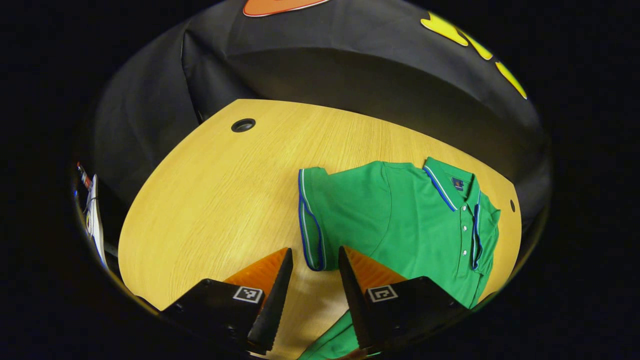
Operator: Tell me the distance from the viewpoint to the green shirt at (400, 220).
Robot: Around 0.179 meters
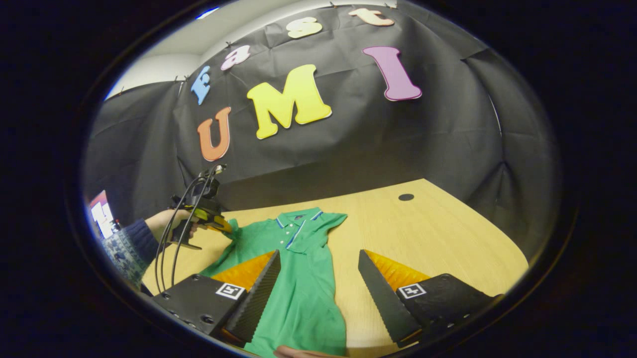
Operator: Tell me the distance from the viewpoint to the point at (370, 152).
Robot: Around 0.552 meters
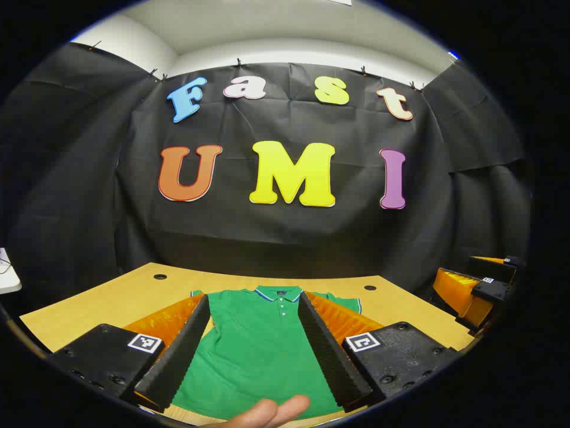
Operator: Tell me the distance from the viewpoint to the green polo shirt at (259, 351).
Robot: Around 0.281 meters
